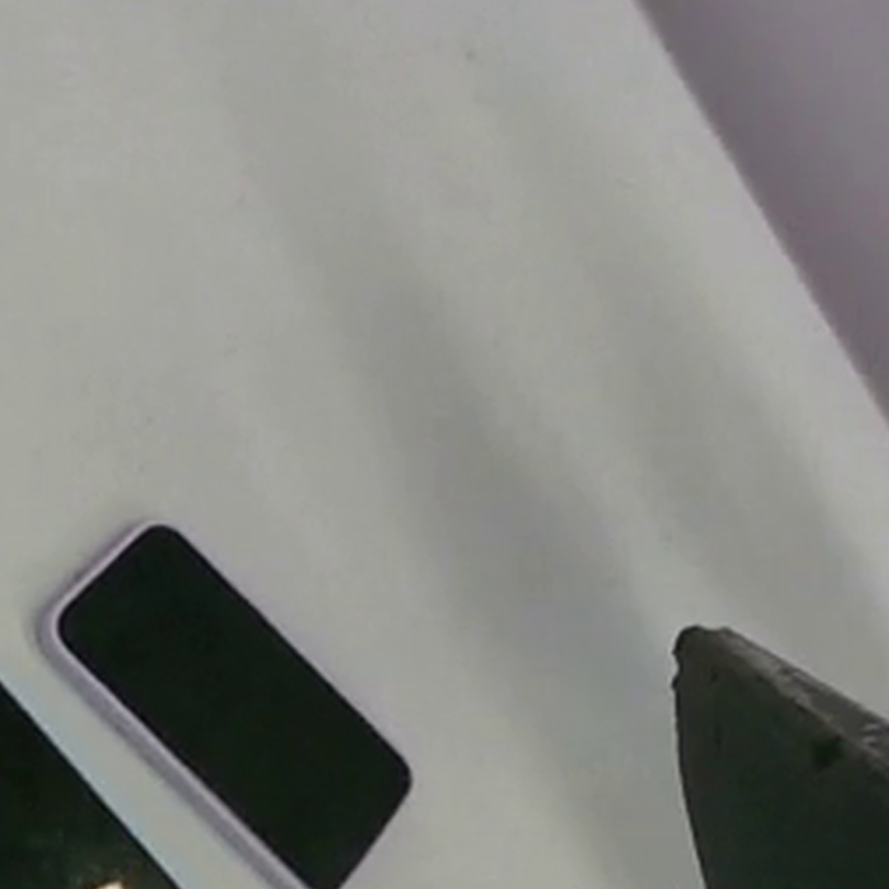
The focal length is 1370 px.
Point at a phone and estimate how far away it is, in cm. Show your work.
Location: (173, 652)
Edges: (93, 571), (370, 848)
Apparent size = sqrt((370 - 93)**2 + (848 - 571)**2) = 392 px
Physical size ~ 14.6 cm
Depth = focal length * physical size / apparent size = 1370 * 14.6 / 392 = 51.0 cm
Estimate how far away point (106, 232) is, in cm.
57.9
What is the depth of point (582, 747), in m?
0.589
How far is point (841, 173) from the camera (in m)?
0.868
